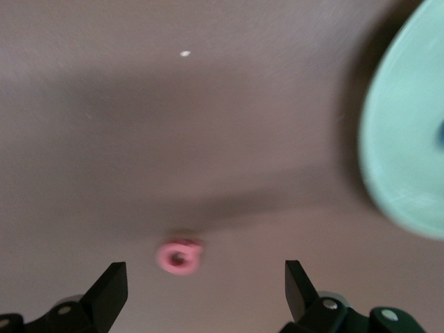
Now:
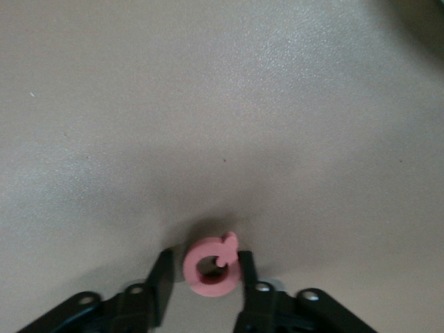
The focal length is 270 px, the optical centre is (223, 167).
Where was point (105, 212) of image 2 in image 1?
[119, 205]
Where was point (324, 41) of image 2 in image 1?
[298, 150]
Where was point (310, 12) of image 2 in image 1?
[297, 130]
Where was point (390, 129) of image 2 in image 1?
[316, 212]
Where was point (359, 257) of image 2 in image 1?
[270, 274]
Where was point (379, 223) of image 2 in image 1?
[289, 259]
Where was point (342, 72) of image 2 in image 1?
[302, 172]
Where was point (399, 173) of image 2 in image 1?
[311, 237]
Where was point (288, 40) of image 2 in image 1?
[277, 142]
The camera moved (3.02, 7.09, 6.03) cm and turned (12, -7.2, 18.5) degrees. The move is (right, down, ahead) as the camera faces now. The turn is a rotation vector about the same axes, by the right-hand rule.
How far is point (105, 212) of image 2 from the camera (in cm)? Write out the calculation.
In image 1: (119, 205)
Lens distortion: small
Without the rotation = (119, 205) rotated by (-12, 7.2, -18.5) degrees = (177, 289)
Parallax in y = 289 - 212 = 77 px
Pixels from centre = 289 - 167 = 122 px
Depth = (focal length * move down - pixels from centre * move ahead) / parallax = (270 * 7.09 - 122 * 6.03) / 77 = (1914.3 - 735.66) / 77 = 1178.64 / 77 = 15.3 cm
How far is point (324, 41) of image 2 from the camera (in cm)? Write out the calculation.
In image 1: (298, 150)
Lens distortion: small
Without the rotation = (298, 150) rotated by (-12, 7.2, -18.5) degrees = (335, 177)
Parallax in y = 177 - 41 = 136 px
Pixels from centre = 177 - 167 = 10 px
Depth = (focal length * move down - pixels from centre * move ahead) / parallax = (270 * 7.09 - 10 * 6.03) / 136 = (1914.3 - 60.3) / 136 = 1854 / 136 = 13.6 cm
